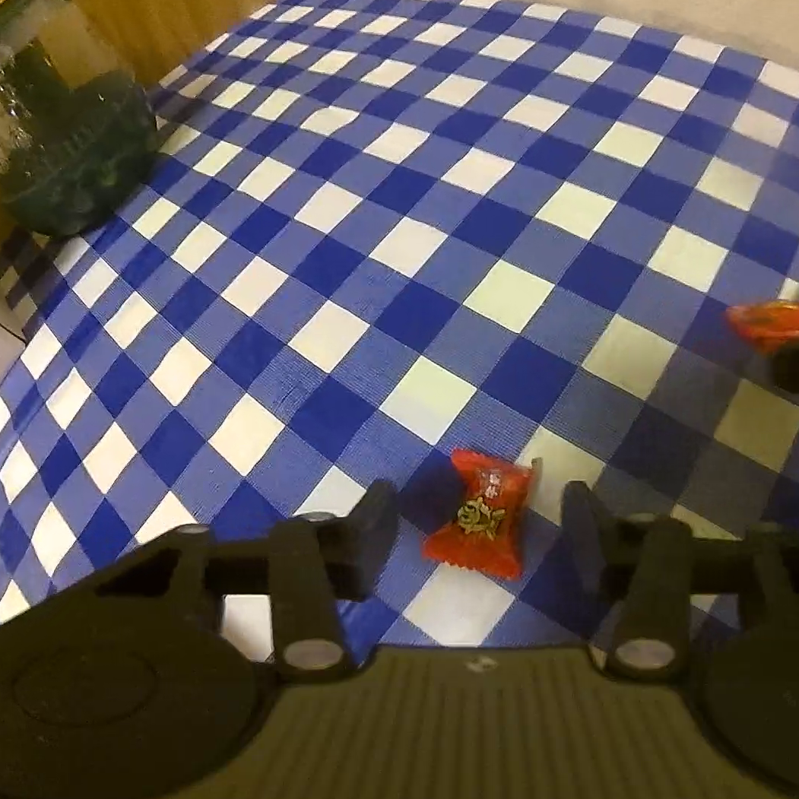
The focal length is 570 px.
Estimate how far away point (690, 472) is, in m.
0.185
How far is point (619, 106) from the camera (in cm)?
28.6
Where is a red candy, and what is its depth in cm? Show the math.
Position in the image: (480, 540)
Opposite edges: (469, 568), (498, 460)
Size in pixels = √((498 - 469)² + (568 - 460)²) = 112 px
Real size ≈ 3.7 cm
Distance = focal length × real size / size in pixels = 570 × 3.7 / 112 = 18.8 cm
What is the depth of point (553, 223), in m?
0.250
